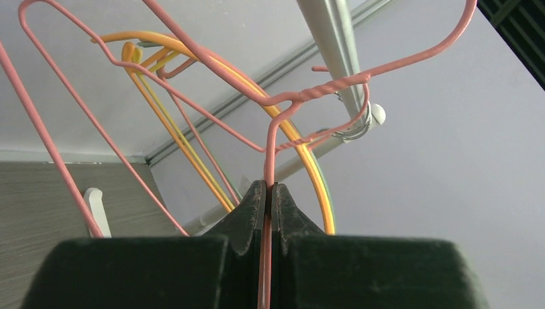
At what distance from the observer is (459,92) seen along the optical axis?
66.2 centimetres

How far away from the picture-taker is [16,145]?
1.706ft

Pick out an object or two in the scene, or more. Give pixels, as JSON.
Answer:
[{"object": "rail", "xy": [327, 25]}, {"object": "hanger", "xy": [327, 84]}]

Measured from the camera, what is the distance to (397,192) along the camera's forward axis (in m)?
0.688

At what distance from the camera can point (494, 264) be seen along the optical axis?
625 millimetres

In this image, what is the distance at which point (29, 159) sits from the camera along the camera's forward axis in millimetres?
540

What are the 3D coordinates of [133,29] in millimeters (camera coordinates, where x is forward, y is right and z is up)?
(436, -212, 190)

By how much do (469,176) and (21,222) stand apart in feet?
2.884

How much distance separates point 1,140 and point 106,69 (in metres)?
0.224

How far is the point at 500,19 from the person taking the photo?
2203 mm

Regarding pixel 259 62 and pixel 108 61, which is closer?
pixel 108 61

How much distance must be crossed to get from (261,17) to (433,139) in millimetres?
473

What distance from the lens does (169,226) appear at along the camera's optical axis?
0.778 m

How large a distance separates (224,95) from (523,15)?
2429 mm

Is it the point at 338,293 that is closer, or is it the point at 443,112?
the point at 338,293

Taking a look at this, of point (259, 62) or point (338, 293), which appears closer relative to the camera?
point (338, 293)

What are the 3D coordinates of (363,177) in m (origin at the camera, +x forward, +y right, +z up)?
(0.711, 0.223, -0.057)

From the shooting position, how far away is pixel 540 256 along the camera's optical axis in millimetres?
604
